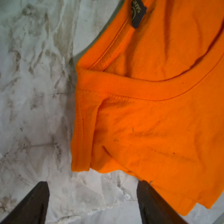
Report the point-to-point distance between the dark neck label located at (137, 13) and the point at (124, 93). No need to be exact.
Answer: 68mm
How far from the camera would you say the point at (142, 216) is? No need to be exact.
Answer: 88mm
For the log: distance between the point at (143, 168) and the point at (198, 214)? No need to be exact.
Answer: 133mm
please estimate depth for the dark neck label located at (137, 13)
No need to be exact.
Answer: 120mm
